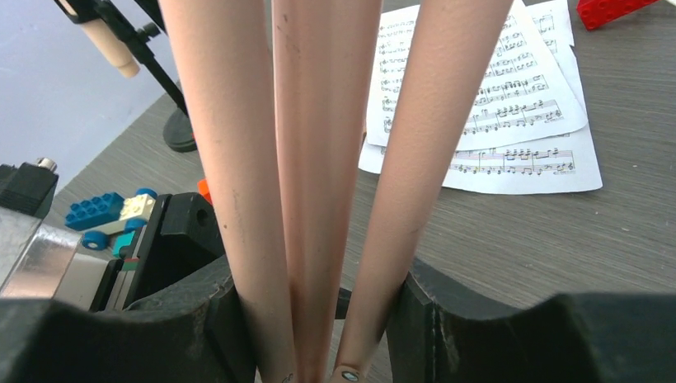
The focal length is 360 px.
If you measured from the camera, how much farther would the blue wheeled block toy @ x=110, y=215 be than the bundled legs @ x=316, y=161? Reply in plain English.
Measured from the camera, the blue wheeled block toy @ x=110, y=215 sits behind the bundled legs @ x=316, y=161 by 333 mm.
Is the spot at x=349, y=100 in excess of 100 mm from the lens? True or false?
False
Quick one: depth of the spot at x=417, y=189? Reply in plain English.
From the viewpoint of this photo, the spot at x=417, y=189 is 76 mm away.
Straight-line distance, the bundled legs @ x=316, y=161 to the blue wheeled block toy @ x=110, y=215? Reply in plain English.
Measured in 3D, the distance from the bundled legs @ x=316, y=161 to the blue wheeled block toy @ x=110, y=215 is 428 mm.
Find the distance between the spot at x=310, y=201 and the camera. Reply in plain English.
The photo places the spot at x=310, y=201 at a depth of 88 mm.
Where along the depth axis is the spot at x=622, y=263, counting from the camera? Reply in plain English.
Measured from the camera, the spot at x=622, y=263 is 260 mm away.
